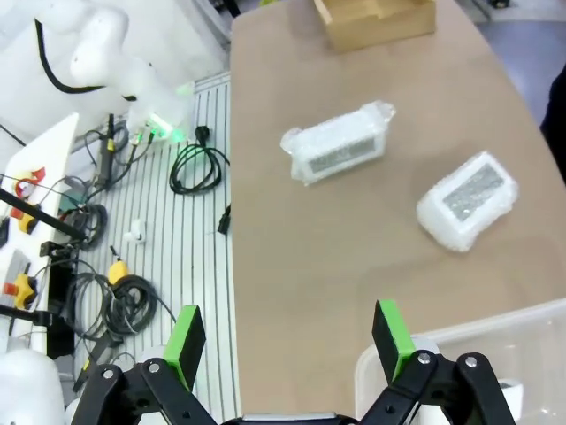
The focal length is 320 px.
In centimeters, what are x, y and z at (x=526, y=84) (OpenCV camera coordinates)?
(140.1, -77.5, 135.9)

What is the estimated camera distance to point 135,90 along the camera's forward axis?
73.0 centimetres

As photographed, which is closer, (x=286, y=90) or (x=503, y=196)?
(x=503, y=196)

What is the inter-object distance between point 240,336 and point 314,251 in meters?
0.181

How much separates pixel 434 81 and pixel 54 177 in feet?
3.689

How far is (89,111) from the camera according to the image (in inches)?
79.46

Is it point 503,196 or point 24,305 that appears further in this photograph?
point 24,305

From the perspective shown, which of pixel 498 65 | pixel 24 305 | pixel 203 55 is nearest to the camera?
pixel 498 65

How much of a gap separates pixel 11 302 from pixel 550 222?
128.7 centimetres

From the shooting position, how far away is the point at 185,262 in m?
0.728

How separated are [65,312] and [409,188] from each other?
953mm

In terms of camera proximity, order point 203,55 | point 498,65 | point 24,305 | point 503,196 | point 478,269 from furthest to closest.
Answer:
1. point 203,55
2. point 24,305
3. point 498,65
4. point 478,269
5. point 503,196

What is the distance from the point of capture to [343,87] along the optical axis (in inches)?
23.45

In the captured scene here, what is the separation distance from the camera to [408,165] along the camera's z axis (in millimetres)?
499

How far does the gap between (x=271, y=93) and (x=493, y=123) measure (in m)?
0.446

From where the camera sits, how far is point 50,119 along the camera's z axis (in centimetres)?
194.4

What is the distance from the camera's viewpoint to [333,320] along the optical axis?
1.486 ft

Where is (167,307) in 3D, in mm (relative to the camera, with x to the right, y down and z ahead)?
(-265, 202, 688)

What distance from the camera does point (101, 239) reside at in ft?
2.752

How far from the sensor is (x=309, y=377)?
17.08 inches

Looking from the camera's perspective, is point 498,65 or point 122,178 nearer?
point 498,65

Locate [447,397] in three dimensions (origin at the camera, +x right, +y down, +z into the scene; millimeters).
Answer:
(55, 60, 87)

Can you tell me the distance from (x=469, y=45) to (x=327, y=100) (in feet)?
1.145
